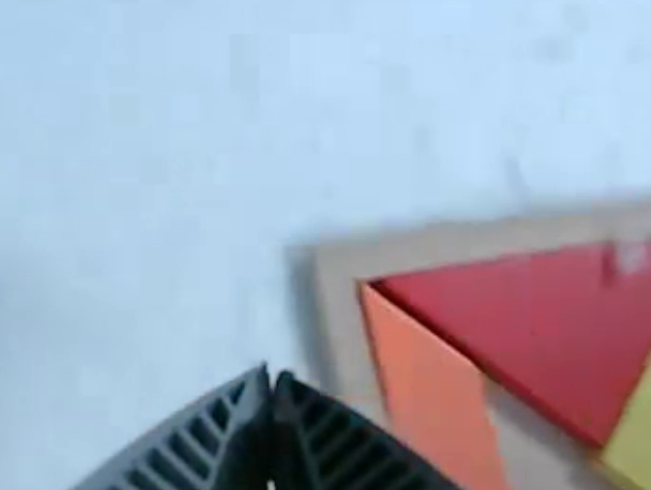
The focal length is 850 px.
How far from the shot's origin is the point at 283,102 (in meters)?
0.209

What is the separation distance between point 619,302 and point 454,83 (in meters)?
0.070

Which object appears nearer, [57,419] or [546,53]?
[57,419]

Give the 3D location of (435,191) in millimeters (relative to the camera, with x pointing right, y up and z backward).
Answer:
(28, 14, -215)

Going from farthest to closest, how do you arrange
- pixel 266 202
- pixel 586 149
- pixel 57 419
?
pixel 586 149
pixel 266 202
pixel 57 419

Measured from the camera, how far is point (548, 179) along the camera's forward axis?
223 mm

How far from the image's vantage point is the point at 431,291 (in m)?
0.201

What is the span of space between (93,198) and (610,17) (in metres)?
0.150

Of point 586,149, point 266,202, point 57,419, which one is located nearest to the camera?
point 57,419

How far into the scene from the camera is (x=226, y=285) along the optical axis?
0.196 m

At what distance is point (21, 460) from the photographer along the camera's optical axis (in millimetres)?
178

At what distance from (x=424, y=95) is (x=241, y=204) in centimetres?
5.7

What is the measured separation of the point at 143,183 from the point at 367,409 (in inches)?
2.87

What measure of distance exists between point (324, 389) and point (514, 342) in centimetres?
4.7

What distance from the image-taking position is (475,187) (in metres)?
0.218

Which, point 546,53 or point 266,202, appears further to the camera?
point 546,53

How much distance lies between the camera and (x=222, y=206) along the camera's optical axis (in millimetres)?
200

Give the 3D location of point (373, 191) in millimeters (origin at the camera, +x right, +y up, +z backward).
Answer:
(12, 13, -210)

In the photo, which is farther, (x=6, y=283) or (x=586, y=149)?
(x=586, y=149)

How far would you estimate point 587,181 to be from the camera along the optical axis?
22.6 cm

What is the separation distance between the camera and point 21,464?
0.178 m

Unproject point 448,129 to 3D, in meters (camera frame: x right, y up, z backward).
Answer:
(0.032, 0.030, -0.219)

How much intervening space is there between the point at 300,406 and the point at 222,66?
4.48 inches
